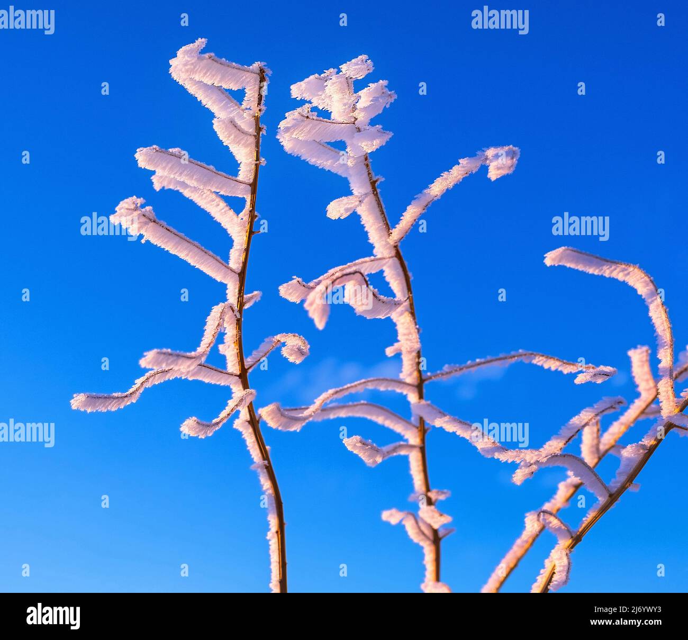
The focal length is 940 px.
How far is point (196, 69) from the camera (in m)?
0.632
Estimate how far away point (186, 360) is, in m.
0.589
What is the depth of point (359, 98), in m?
0.674
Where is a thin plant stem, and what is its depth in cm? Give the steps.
Position in the image: (240, 352)
Edges: (260, 71), (281, 592)
Size in pixels = √((281 − 260)² + (592 − 71)²) = 521 px
Real size ≈ 35.0 cm
Distance from the camera = focal length × real size / size in pixels = 940 × 35.0 / 521 = 63.1 cm
